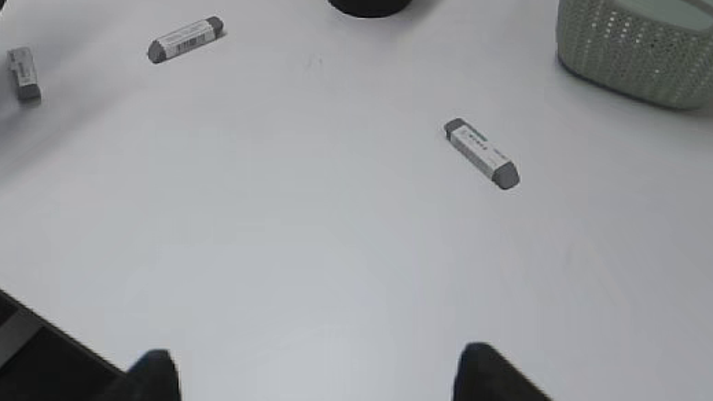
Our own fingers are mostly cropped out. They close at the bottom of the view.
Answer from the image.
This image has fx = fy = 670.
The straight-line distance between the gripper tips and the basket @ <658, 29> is 42.6 centimetres.
